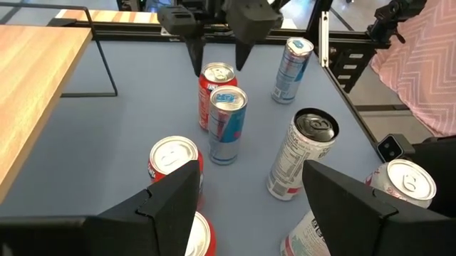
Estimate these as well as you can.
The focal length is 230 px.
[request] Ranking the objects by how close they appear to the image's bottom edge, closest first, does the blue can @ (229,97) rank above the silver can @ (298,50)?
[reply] yes
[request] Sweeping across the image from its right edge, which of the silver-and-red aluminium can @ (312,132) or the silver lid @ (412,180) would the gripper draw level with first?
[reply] the silver lid
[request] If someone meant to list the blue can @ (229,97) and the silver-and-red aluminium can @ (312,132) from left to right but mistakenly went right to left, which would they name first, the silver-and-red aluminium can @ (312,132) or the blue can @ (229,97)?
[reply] the silver-and-red aluminium can
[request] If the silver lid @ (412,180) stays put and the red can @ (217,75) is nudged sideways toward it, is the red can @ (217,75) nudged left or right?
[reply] right
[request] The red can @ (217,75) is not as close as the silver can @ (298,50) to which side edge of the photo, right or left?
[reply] right
